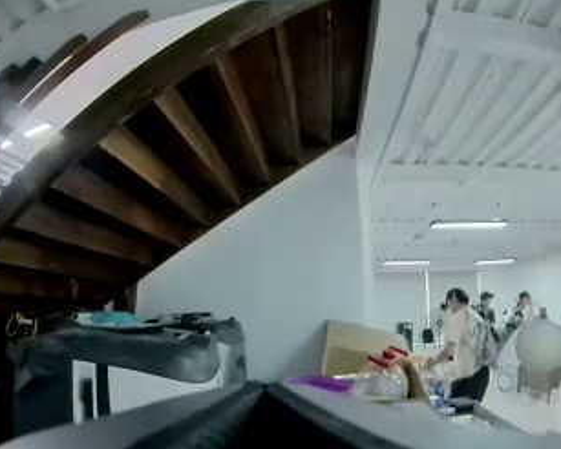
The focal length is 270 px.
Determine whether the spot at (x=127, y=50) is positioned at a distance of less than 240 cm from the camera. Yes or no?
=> Yes
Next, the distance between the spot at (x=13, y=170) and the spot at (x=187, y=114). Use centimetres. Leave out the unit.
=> 100.1
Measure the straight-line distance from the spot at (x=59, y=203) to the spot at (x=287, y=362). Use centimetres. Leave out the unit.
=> 169.0
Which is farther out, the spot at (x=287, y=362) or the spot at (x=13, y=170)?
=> spot at (x=287, y=362)
